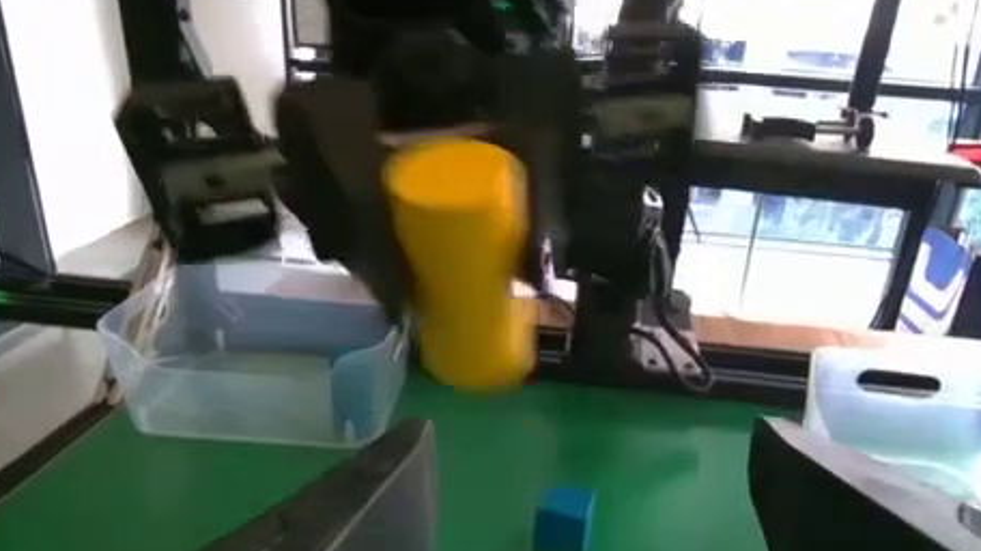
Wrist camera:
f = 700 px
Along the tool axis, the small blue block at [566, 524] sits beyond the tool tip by 9.4 in.
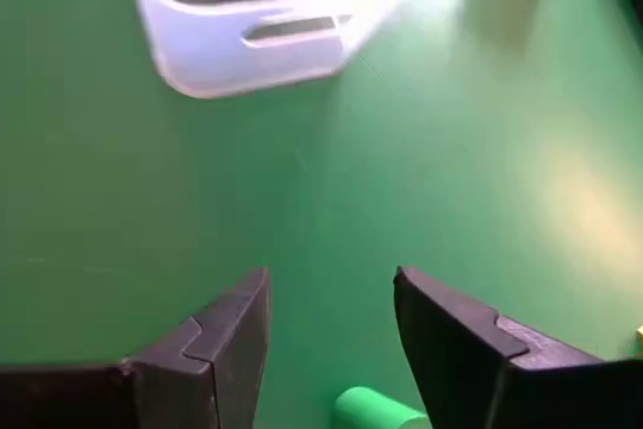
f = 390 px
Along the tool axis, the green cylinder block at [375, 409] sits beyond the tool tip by 1.8 in.
